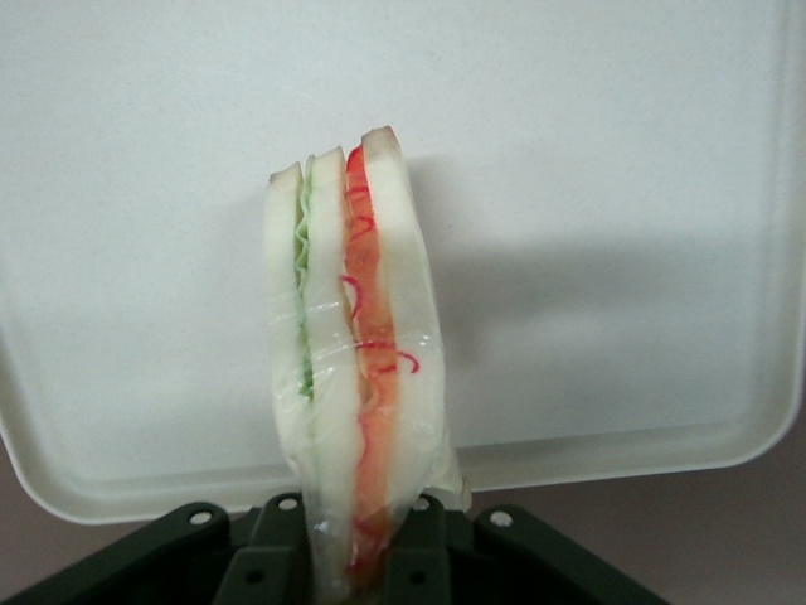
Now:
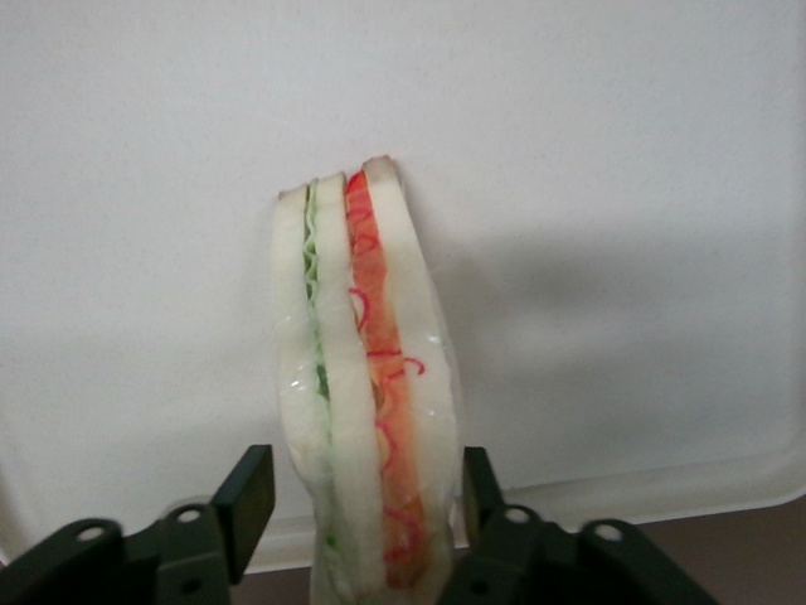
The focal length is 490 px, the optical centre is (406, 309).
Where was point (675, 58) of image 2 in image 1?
[663, 58]
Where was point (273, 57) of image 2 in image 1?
[301, 35]
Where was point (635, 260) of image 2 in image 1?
[617, 239]
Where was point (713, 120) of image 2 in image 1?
[693, 116]
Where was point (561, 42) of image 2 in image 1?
[562, 37]
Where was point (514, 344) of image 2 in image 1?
[504, 311]
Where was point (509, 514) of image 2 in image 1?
on the gripper
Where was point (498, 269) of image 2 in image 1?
[494, 241]
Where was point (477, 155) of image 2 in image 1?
[481, 136]
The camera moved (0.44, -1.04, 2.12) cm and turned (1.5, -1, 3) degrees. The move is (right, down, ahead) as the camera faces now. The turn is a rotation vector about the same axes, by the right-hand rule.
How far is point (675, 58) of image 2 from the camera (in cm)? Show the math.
In image 1: (663, 58)
Lens distortion: small
With the camera's turn undone = (663, 58) rotated by (-1.5, 1, -3) degrees = (657, 59)
Parallax in x = 657 - 675 = -18 px
Pixels from centre = 657 - 406 = 251 px
Depth = (focal length × move right - pixels from centre × move ahead) / parallax = (490 × 0.44 - 251 × 2.12) / (-18) = (215.6 - 532.12) / (-18) = -316.52 / (-18) = 17.6 cm
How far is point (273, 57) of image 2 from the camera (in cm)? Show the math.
In image 1: (301, 35)
Lens distortion: small
With the camera's turn undone = (301, 35) rotated by (-1.5, 1, -3) degrees = (298, 58)
Parallax in x = 298 - 273 = 25 px
Pixels from centre = 298 - 406 = -108 px
Depth = (focal length × move right - pixels from centre × move ahead) / parallax = (490 × 0.44 - (-108) × 2.12) / 25 = (215.6 - (-228.96)) / 25 = 444.56 / 25 = 17.8 cm
